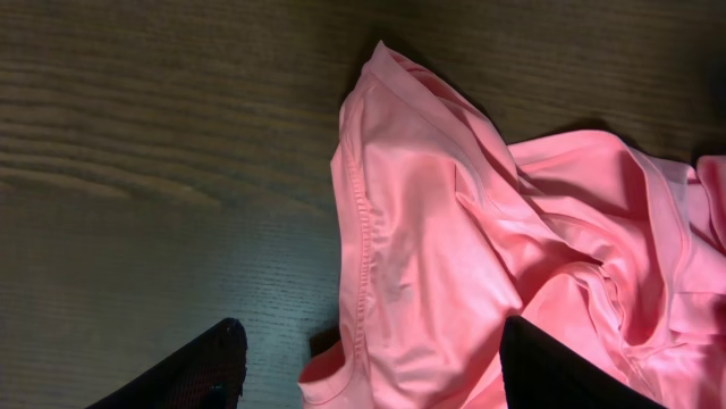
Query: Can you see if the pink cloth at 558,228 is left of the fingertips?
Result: no
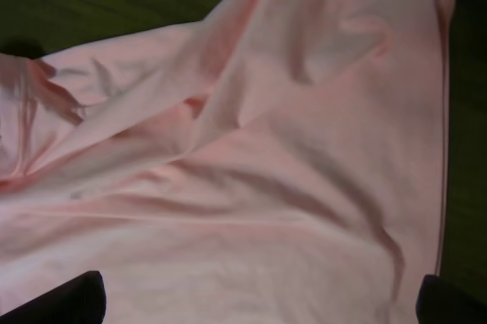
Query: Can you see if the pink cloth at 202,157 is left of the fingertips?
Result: yes
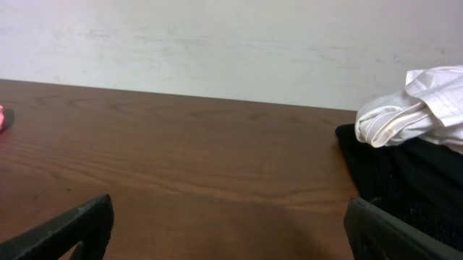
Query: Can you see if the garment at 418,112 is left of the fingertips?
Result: no
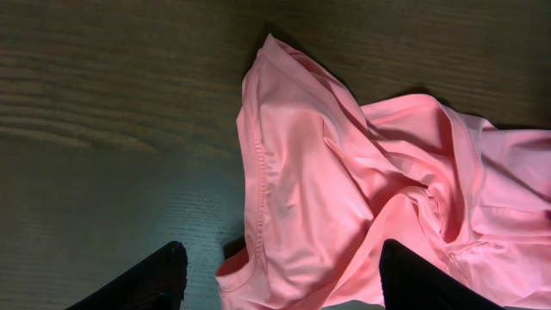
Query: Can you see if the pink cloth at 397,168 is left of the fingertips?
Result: no
